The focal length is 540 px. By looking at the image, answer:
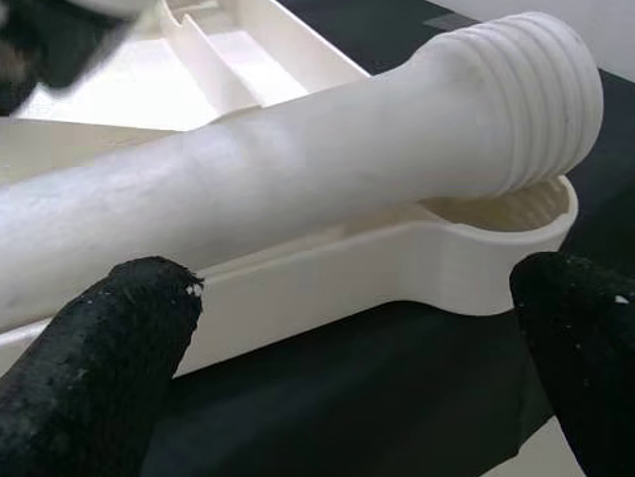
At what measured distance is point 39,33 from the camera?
12.5 cm

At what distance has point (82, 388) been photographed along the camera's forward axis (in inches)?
2.40

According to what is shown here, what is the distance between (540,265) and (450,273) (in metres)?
0.07

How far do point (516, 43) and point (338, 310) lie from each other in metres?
0.09

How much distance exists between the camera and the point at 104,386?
65 mm

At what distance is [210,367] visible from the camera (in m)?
0.16

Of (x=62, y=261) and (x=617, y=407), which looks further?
(x=62, y=261)

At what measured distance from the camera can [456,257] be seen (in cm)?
15.7

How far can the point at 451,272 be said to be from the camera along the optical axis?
0.16 meters

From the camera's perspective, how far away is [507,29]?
0.14 meters

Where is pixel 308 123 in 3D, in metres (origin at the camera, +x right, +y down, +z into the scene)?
(-0.002, -0.029, 0.135)

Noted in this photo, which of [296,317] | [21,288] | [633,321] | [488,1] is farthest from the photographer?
[488,1]

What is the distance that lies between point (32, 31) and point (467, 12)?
13.60 inches

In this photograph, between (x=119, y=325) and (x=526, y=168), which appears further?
(x=526, y=168)

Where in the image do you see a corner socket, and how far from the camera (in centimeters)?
[505,211], 17.4 centimeters

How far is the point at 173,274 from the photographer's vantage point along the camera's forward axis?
0.295ft

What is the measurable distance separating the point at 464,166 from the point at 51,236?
0.344ft

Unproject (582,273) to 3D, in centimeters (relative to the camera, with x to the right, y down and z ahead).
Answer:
(4.0, 0.5, 8.1)
